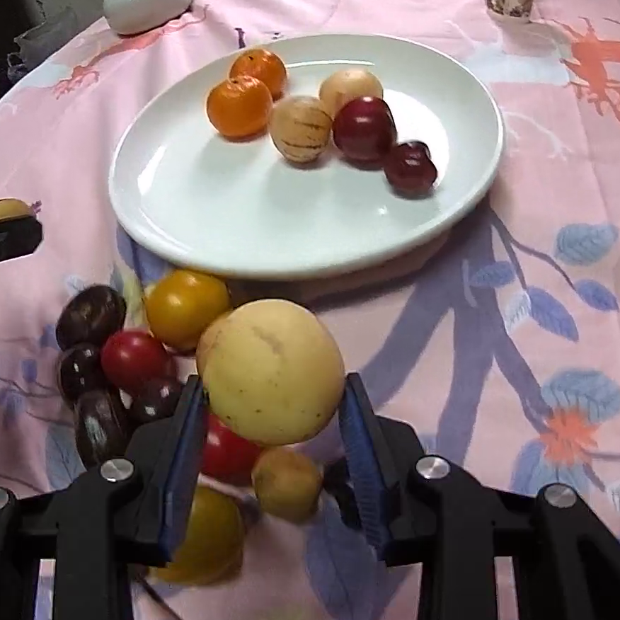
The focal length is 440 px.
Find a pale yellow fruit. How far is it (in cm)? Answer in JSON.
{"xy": [272, 378], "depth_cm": 10.1}
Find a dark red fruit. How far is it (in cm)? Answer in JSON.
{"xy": [362, 126], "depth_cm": 23.9}
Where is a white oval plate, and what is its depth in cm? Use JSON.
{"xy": [209, 202], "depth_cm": 26.9}
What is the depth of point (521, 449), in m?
0.15
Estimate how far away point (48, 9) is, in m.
1.30
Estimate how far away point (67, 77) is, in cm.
51.0
